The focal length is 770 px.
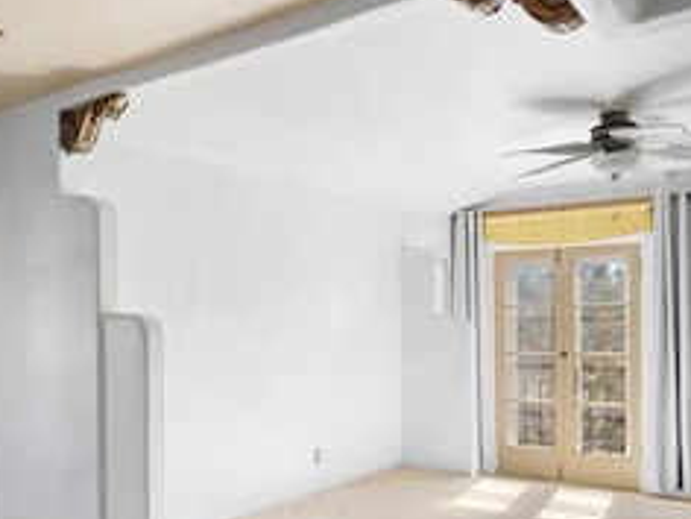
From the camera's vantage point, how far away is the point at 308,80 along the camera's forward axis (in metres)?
3.93

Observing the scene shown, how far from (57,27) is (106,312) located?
1385mm

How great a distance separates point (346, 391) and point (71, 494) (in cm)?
293

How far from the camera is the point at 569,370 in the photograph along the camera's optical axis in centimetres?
720

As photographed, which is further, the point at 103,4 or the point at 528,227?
the point at 528,227

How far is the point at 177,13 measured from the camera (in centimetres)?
299

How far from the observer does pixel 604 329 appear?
281 inches

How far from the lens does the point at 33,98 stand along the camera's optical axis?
3914 millimetres

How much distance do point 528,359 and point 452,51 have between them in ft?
14.1

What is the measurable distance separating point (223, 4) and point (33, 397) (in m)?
2.28

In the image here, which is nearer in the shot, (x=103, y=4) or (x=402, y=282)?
(x=103, y=4)

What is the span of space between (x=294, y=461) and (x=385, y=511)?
0.71 metres

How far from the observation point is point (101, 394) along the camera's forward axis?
363 centimetres

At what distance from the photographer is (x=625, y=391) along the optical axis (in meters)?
7.01

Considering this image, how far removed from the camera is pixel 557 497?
618 cm

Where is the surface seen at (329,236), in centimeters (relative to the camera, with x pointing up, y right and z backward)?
(16, -20, -617)

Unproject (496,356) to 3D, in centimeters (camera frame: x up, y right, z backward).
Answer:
(-91, 126, -743)

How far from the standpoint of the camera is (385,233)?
699cm

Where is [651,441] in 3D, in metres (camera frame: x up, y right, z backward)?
(-1.49, 2.31, -6.76)

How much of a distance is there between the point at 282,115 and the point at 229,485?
2.37 m
